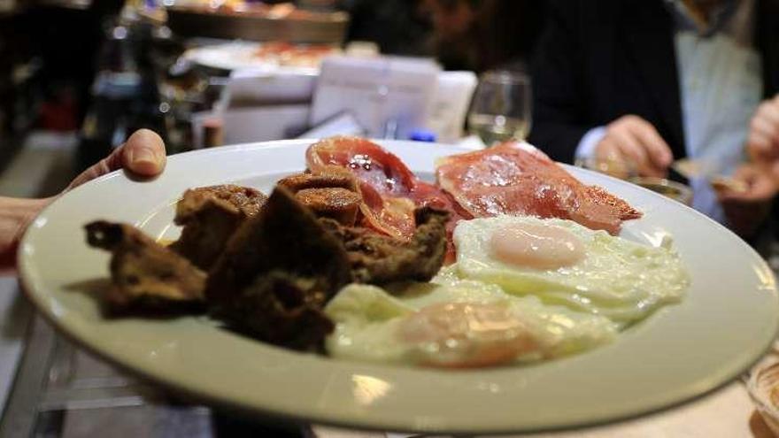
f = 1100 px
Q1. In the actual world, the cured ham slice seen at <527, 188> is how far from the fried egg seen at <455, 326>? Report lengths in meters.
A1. 0.140m

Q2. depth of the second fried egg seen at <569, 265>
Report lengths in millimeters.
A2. 488mm

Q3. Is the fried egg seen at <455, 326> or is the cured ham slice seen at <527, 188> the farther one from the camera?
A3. The cured ham slice

